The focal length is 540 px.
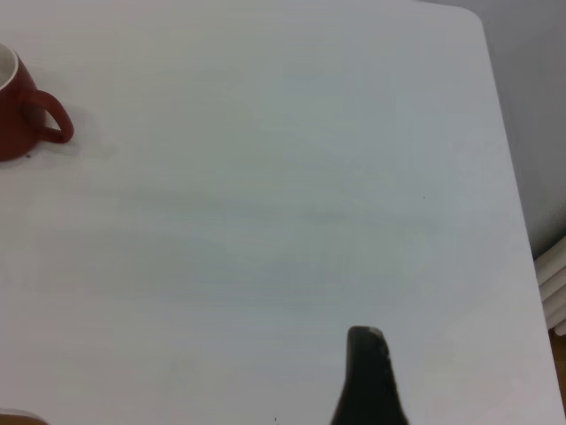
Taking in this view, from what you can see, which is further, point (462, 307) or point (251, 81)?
point (251, 81)

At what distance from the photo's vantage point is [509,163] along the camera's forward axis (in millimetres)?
602

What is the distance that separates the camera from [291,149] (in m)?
0.58

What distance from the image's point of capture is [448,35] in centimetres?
69.6

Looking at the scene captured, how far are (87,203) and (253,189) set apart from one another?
6.34 inches

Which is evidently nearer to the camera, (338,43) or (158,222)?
(158,222)

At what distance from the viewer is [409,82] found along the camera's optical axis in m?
0.65

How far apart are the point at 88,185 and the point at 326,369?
0.29 meters

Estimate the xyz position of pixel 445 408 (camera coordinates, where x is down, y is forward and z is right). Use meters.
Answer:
(0.162, 0.459, 0.141)

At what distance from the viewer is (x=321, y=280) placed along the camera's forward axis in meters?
0.51

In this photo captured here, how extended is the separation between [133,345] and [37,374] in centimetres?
7.6

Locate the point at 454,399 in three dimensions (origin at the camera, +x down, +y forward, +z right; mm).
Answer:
(156, 463, 150)

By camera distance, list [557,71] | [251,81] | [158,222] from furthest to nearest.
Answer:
[557,71] > [251,81] > [158,222]

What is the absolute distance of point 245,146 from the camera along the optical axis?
1.888 feet

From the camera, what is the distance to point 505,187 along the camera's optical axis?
58.3 cm

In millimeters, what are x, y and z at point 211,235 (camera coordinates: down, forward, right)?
(17, 518, -64)

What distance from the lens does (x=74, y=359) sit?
448 mm

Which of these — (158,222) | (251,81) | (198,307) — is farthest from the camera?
(251,81)

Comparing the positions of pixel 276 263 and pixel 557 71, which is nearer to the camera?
pixel 276 263

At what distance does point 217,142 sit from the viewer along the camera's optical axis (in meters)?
0.57

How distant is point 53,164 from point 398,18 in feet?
1.51

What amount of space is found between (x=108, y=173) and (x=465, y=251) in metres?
0.36

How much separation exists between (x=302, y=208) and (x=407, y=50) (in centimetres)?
27.6
